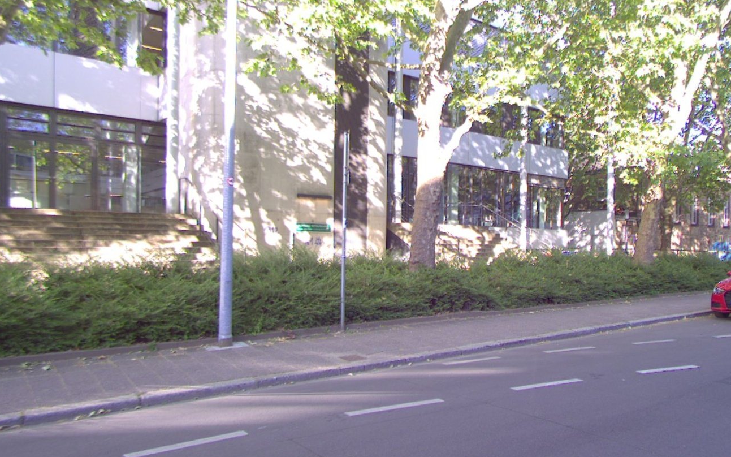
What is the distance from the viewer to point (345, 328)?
9388 mm

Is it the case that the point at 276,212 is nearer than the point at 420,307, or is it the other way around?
the point at 420,307

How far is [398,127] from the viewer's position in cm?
2153

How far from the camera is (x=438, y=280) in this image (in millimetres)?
11093

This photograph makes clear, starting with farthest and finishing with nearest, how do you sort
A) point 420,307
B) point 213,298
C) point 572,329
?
point 420,307, point 572,329, point 213,298

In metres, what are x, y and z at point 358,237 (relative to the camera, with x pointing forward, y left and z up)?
(19.28, 0.22, -0.31)

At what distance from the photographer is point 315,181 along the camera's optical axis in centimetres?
1838

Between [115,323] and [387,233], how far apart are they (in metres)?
14.0

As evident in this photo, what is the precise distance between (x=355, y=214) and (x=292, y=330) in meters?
10.7

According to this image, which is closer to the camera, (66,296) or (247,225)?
(66,296)

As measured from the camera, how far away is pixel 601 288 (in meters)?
13.9

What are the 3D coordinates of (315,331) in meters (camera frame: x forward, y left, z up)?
(9.11, 0.79, -1.60)

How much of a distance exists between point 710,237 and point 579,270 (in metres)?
45.1

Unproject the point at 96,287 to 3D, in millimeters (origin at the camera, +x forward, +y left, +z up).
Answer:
(8168, 3702, -784)

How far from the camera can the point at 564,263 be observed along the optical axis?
1490 cm

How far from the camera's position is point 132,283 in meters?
8.86

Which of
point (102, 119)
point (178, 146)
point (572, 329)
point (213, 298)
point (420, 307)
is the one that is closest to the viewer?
point (213, 298)

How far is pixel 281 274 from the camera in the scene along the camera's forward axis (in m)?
10.2

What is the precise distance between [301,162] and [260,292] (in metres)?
9.30

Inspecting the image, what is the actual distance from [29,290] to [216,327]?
235 centimetres

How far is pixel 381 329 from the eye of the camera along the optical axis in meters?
9.49

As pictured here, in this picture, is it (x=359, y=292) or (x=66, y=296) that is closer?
(x=66, y=296)

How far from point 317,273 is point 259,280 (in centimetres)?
119
